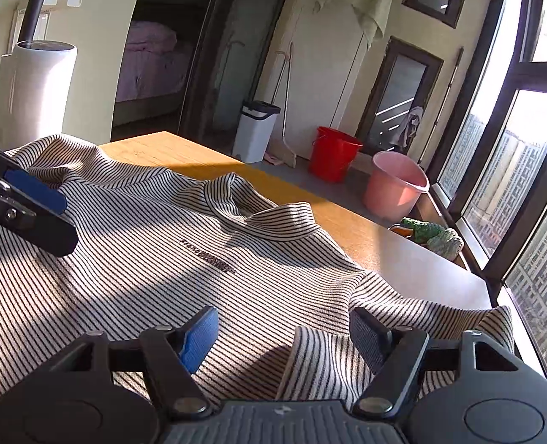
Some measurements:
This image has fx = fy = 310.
Estimate the distance from the camera to the surface at (450, 155). Measure in feet. A rough figure will do. Don't use digits. -> seven feet
Tell me the distance from the viewpoint to the surface at (130, 38). Measure in feet. A rough figure will do. Don't use digits. -> five feet
Given the surface at (315, 158) and the surface at (448, 233), return the one closer to the camera. -> the surface at (448, 233)
